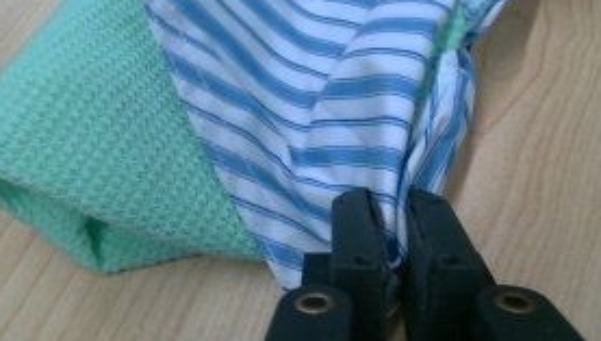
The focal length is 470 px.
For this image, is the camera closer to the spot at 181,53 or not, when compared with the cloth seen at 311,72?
yes
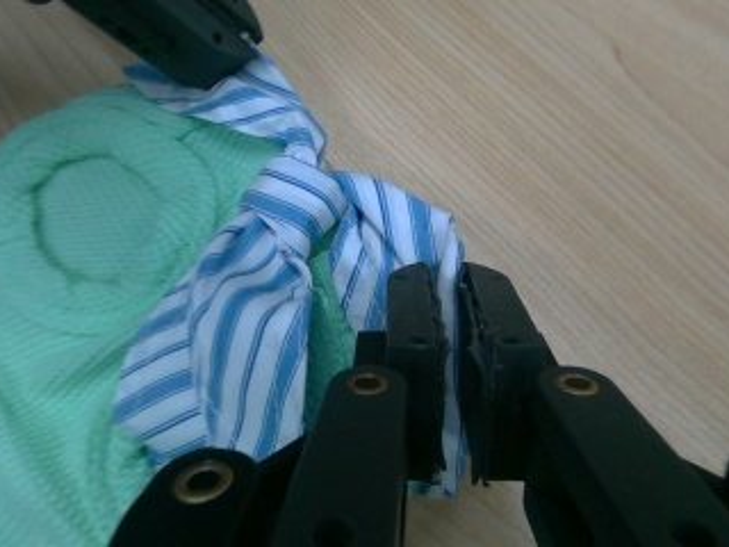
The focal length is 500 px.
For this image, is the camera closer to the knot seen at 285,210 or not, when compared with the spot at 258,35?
yes
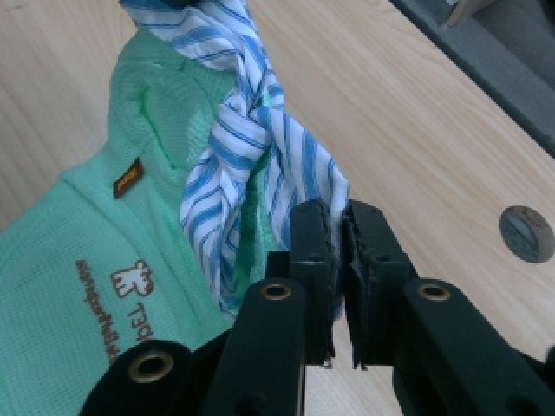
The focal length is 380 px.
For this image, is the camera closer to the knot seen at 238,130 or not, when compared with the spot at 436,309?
no
